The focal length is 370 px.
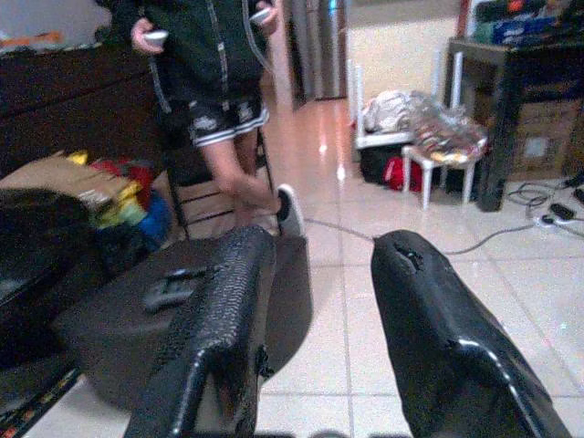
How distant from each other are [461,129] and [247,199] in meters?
0.906

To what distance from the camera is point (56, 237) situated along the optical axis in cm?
102.7

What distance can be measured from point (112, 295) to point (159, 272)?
0.403ft

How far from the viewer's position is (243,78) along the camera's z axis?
1.139 metres

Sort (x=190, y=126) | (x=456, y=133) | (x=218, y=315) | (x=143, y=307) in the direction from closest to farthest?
1. (x=218, y=315)
2. (x=143, y=307)
3. (x=190, y=126)
4. (x=456, y=133)

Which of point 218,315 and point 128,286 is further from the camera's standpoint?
point 128,286

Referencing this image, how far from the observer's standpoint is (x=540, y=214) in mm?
1537

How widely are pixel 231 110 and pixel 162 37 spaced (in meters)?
0.272

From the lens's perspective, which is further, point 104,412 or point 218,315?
point 104,412

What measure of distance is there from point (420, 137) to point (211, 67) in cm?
94.2

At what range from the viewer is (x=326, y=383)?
3.320 ft

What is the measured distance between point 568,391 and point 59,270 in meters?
1.299

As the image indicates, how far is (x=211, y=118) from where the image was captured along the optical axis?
113.8 cm

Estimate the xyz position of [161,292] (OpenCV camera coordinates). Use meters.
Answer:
(-0.318, 0.176, 0.883)

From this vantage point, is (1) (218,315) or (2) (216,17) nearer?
(1) (218,315)

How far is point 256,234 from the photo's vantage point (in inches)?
3.63

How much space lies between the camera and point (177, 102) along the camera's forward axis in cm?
114.9

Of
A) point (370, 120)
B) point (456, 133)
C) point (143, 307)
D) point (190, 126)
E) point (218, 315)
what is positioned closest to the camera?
point (218, 315)

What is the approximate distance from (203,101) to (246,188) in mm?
301

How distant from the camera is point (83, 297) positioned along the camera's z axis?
3.467 ft

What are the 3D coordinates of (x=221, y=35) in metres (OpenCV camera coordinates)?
(-0.212, -0.521, 1.062)

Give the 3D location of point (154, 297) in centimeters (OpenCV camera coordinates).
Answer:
(-33.0, 18.7, 87.4)

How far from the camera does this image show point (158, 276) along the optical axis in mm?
974
